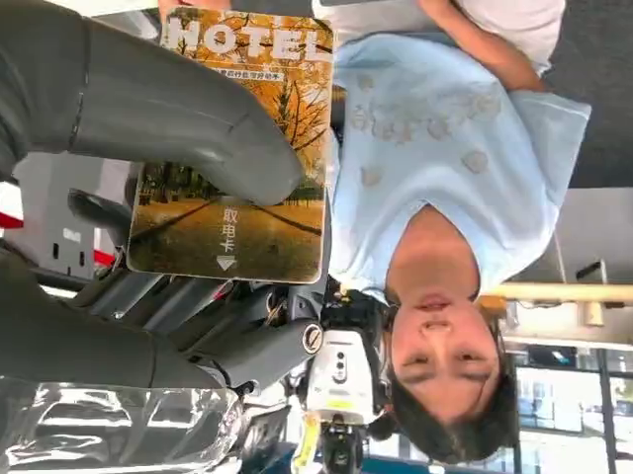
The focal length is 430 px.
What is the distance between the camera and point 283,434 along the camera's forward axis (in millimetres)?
6075

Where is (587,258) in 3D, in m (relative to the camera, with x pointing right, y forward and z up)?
(1.623, 2.653, -0.129)

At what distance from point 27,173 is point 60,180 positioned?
0.383 feet

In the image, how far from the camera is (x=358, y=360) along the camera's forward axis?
1822 millimetres

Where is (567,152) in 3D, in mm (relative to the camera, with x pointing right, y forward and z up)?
(429, 759, 145)

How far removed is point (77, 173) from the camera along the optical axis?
1295 mm

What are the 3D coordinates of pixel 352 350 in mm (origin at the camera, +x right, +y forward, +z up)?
(150, 1833, -484)

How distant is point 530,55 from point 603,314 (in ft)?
7.650

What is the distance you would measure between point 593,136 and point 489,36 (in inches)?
72.40

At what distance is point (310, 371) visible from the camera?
1865 mm

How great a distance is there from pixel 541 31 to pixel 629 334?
7.896ft

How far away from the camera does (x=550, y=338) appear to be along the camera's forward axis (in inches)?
105.91

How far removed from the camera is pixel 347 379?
1.809 meters

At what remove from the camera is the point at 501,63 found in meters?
0.759

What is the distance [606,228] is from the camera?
2.668m

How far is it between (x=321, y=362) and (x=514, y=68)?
1.396m

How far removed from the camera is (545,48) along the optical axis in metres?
0.787
